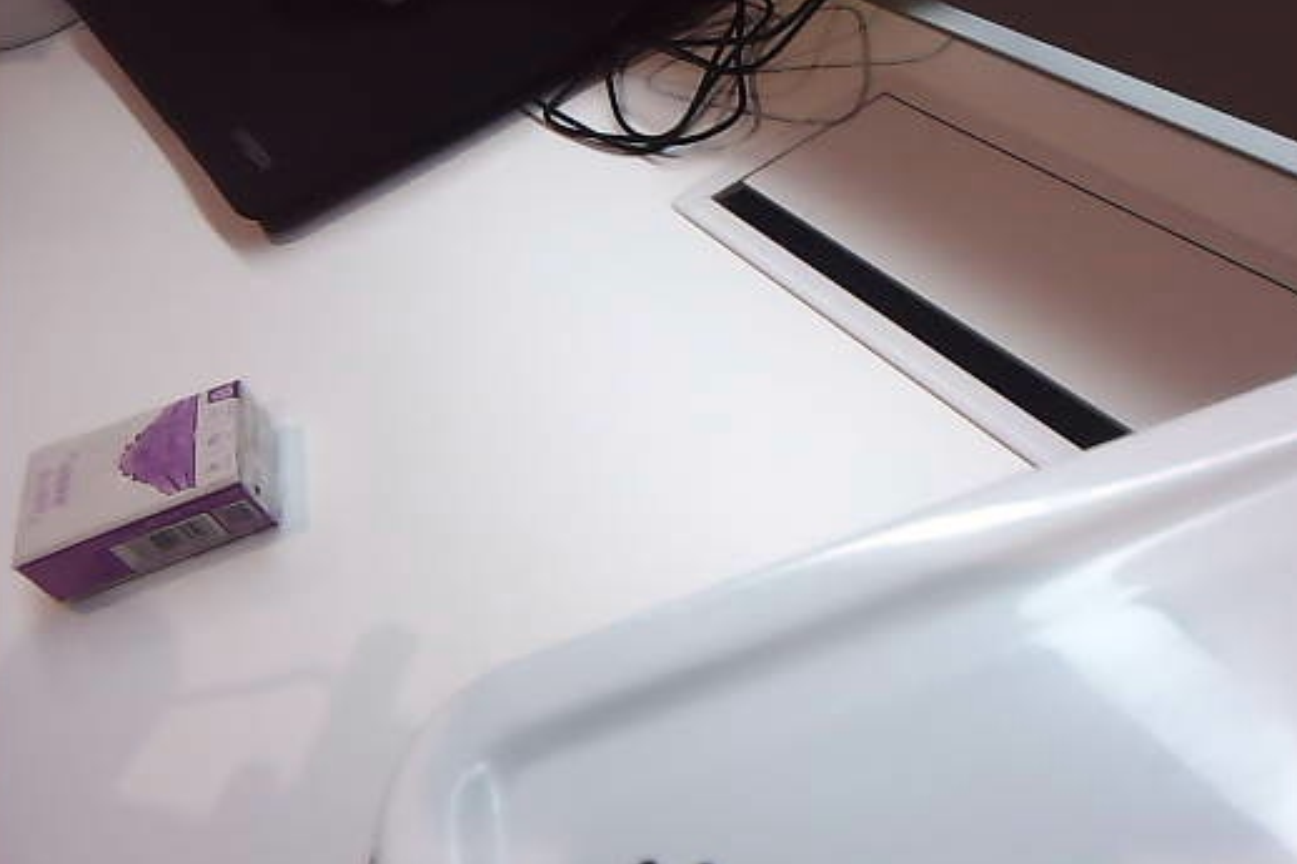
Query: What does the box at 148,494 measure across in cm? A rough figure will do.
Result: 5 cm.
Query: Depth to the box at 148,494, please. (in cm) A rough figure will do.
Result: 35 cm.
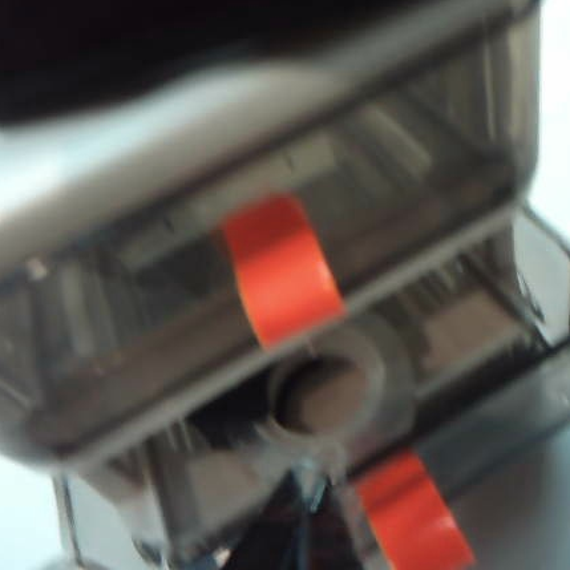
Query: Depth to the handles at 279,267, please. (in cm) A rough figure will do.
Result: 11 cm.
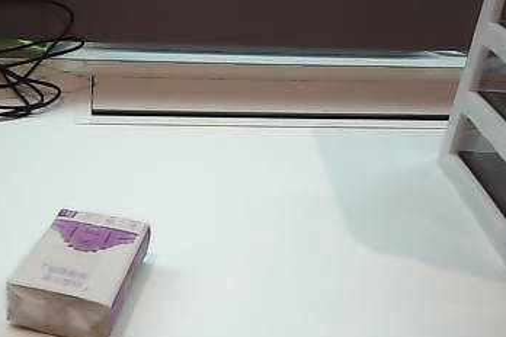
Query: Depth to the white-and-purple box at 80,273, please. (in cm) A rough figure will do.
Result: 33 cm.
